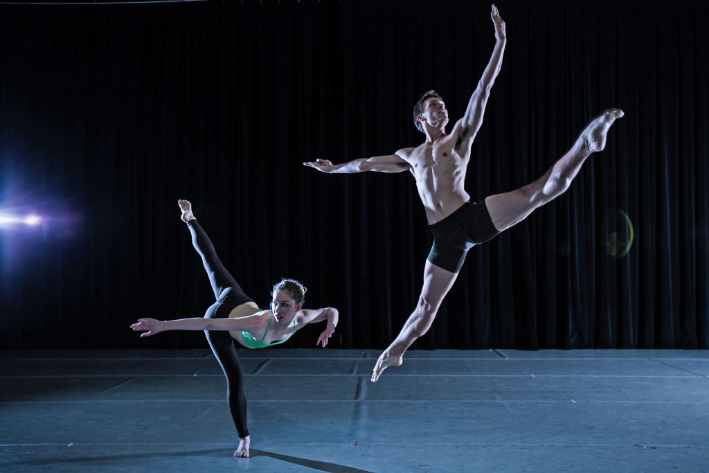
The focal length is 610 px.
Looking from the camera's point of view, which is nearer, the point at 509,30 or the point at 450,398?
the point at 450,398

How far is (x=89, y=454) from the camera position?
14.7ft

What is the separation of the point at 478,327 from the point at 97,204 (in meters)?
6.03

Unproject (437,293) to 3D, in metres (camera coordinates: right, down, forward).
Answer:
(0.39, 0.27, 2.86)

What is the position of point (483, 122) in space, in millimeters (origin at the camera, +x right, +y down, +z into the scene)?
(1880, -1653, 8938)

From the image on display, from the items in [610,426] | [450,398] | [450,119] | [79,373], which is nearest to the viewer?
[610,426]

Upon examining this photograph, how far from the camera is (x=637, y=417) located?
5.28m

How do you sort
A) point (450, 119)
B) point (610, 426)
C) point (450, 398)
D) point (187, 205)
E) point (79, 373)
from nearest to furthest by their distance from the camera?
point (187, 205)
point (610, 426)
point (450, 398)
point (79, 373)
point (450, 119)

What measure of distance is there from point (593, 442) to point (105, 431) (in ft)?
12.7

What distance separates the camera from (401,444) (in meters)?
4.62

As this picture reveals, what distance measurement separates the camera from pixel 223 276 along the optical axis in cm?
446

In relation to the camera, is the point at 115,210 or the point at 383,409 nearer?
the point at 383,409

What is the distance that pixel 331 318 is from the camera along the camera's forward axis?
378cm

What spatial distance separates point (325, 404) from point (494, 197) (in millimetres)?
3640

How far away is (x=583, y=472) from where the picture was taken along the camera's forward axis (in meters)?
4.01

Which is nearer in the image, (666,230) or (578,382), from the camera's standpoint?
(578,382)

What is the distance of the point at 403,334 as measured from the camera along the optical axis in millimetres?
3020

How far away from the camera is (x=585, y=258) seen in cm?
895

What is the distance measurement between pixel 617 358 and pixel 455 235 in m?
6.38

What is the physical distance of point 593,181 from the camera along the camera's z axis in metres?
9.02

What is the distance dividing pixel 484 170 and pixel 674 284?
322 cm

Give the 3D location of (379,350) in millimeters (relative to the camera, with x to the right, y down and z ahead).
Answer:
(357, 1648, 8906)

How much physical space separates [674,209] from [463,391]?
490 cm
